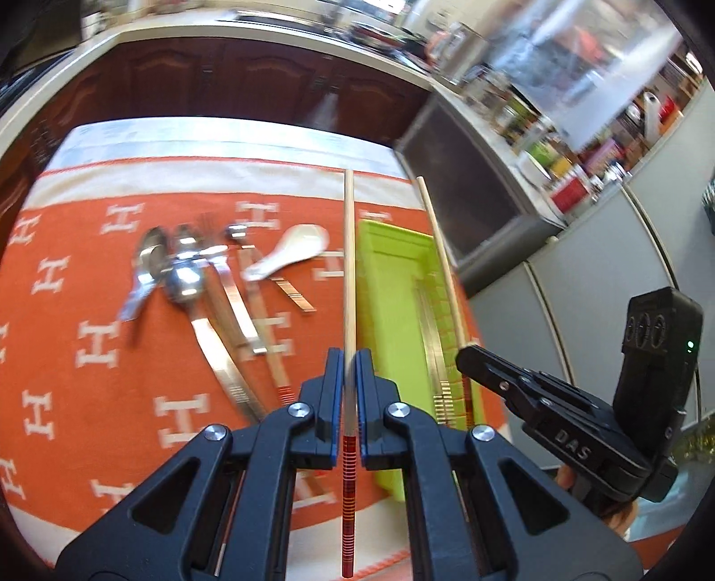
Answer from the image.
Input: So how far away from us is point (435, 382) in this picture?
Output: The camera is separated from point (435, 382) by 12 in.
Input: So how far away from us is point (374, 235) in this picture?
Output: The camera is separated from point (374, 235) by 14 in.
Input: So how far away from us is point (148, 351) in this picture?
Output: The camera is separated from point (148, 351) by 8 in.
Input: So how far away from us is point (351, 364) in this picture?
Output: The camera is separated from point (351, 364) by 5 in.
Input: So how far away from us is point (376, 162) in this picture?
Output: The camera is separated from point (376, 162) by 20 in.
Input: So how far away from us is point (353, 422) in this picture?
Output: The camera is separated from point (353, 422) by 4 in.
